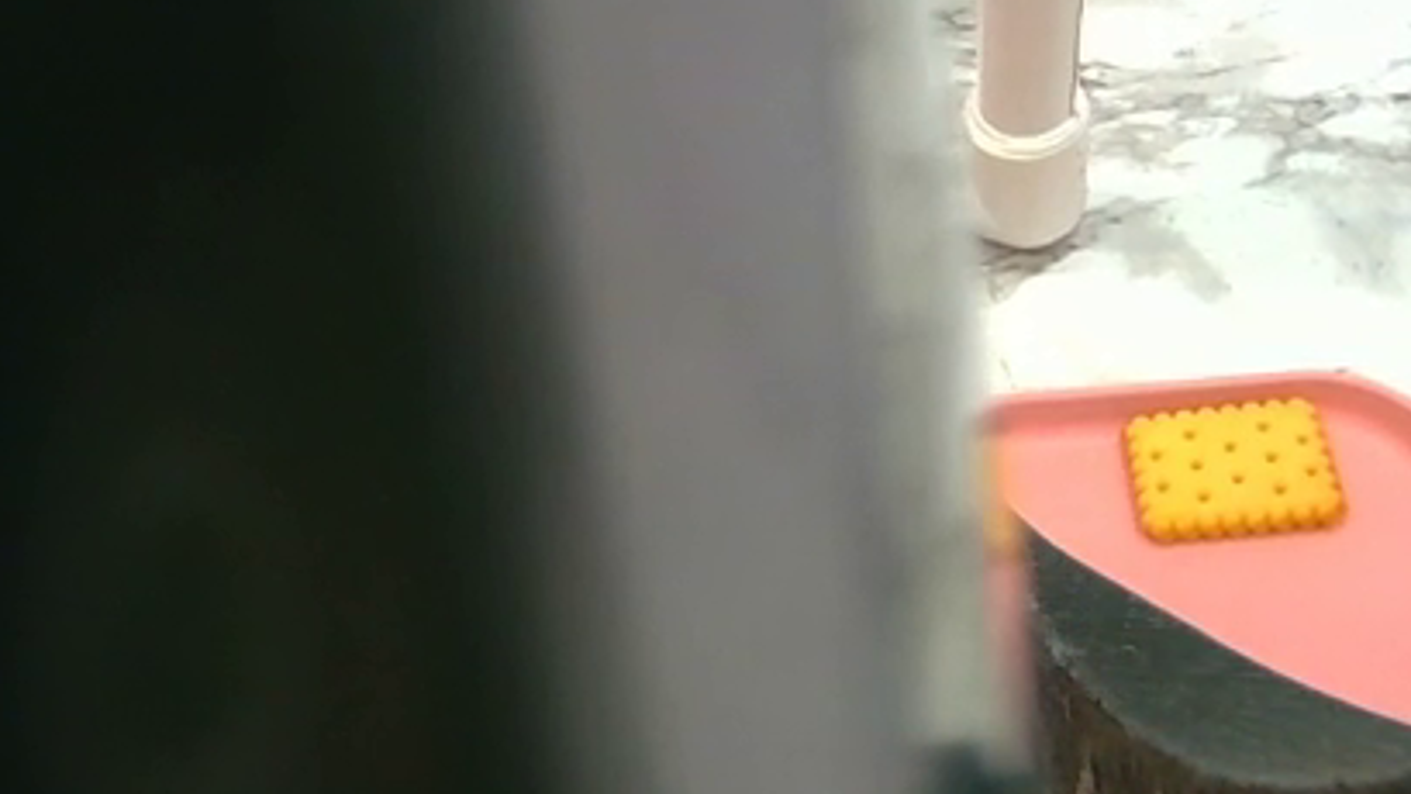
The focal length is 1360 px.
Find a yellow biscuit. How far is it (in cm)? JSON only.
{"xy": [1226, 471], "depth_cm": 32.7}
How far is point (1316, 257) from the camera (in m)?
0.37
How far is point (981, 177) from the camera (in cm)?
36.6
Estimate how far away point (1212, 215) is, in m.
0.39
